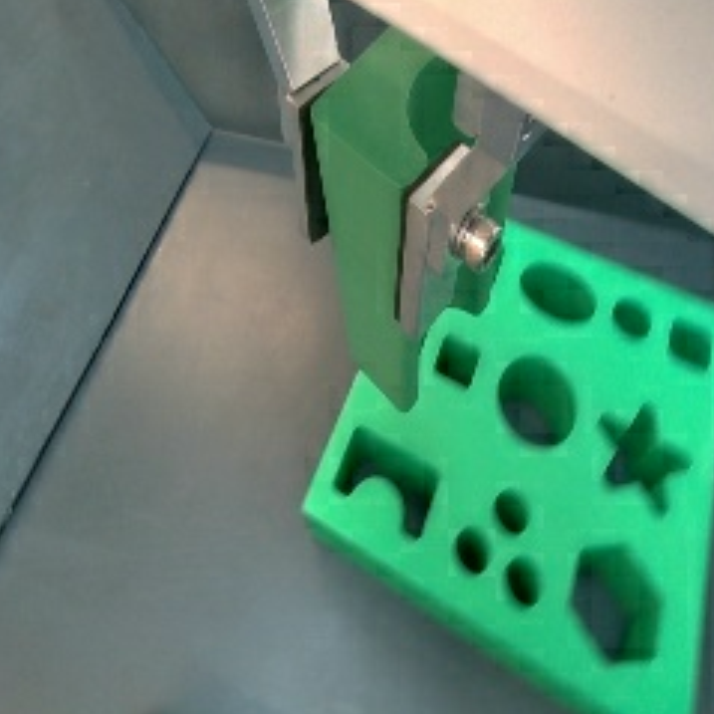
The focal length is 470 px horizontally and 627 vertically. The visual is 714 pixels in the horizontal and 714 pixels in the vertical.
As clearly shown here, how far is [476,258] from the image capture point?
0.112 metres

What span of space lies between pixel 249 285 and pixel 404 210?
33.0cm

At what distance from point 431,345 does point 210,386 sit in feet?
0.614

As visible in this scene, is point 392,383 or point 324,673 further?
point 324,673

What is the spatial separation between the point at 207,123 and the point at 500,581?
45.2 centimetres

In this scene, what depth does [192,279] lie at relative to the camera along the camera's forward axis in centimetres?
43.5

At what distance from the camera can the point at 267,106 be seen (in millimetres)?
483

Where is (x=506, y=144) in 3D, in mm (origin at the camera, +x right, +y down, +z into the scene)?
(32, -35, 102)

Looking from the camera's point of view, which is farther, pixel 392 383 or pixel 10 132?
pixel 10 132

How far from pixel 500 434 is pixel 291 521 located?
0.158 m

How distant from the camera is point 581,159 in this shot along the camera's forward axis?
1.359 feet

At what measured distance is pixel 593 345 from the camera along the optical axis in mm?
335

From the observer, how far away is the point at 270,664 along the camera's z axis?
1.015 ft

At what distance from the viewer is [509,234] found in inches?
14.79

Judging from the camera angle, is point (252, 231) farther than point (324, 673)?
Yes

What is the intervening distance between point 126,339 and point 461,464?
302 mm

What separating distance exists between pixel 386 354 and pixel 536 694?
23.1 centimetres

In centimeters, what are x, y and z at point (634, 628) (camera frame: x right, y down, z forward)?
(17.3, 12.7, 29.2)

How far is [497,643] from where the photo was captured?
0.273 meters

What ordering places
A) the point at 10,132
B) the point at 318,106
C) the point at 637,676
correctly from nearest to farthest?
1. the point at 318,106
2. the point at 637,676
3. the point at 10,132

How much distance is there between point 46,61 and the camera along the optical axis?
0.409m

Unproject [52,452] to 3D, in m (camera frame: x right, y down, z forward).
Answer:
(-0.250, 0.059, 0.372)

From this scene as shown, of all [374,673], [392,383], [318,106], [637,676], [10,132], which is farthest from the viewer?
[10,132]
